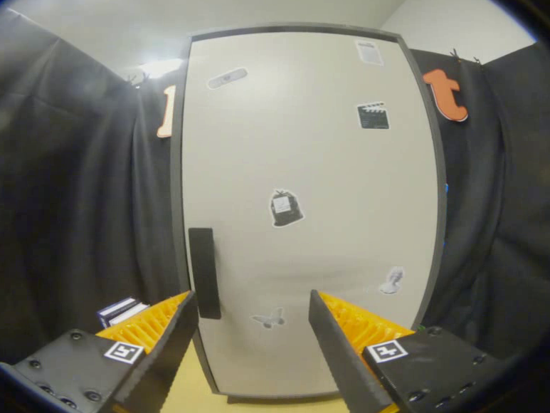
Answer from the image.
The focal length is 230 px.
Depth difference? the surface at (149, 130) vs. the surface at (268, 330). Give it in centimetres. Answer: ~60.1cm
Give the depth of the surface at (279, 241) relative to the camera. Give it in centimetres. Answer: ~27.6cm
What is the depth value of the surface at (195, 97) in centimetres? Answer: ~27.3cm
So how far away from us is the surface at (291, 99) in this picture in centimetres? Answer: ~26.6cm
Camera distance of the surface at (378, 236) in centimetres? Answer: ~26.9cm
